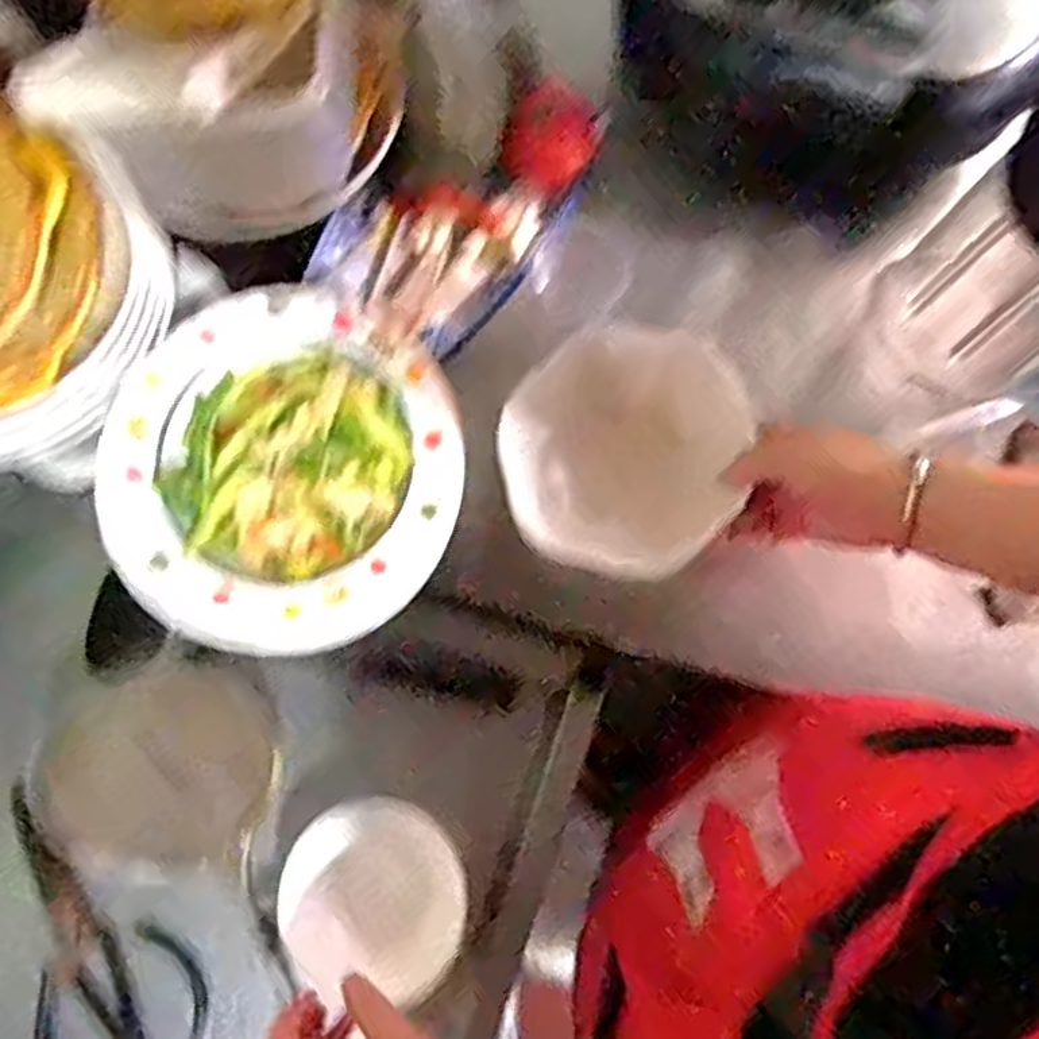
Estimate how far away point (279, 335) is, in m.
0.510
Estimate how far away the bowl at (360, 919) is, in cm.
57.3
